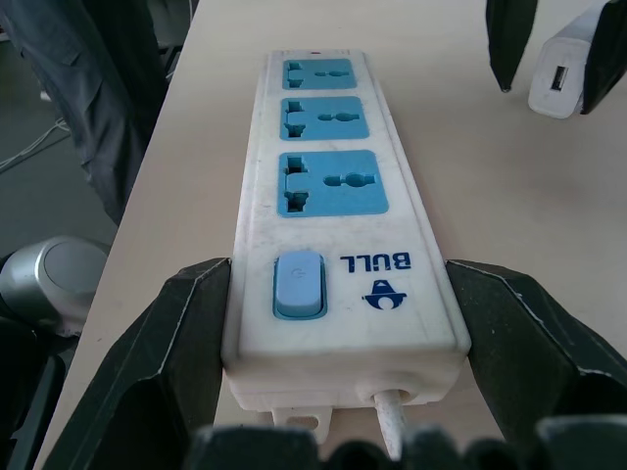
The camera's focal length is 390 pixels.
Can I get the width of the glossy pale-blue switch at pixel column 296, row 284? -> 1.2cm.
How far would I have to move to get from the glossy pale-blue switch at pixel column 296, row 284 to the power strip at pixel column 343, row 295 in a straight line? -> 1.1cm.
